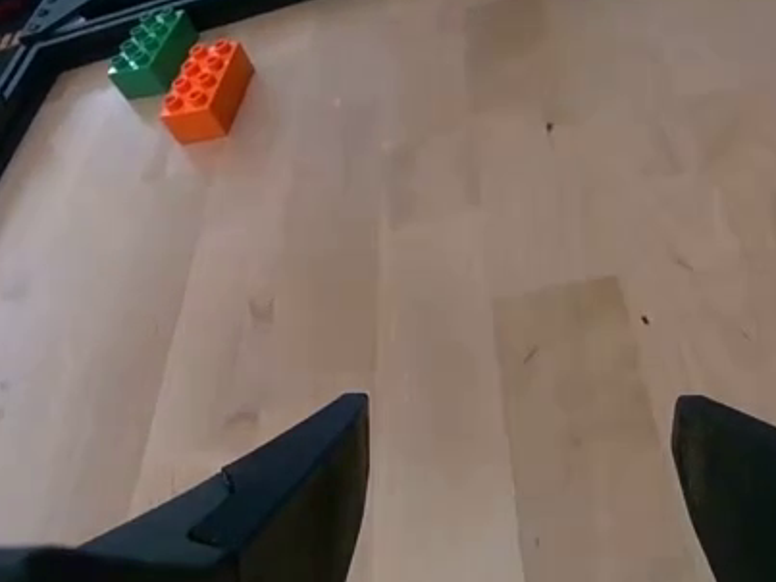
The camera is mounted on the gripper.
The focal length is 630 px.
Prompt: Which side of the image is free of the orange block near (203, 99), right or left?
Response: Right.

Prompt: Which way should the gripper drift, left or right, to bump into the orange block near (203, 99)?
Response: Left.

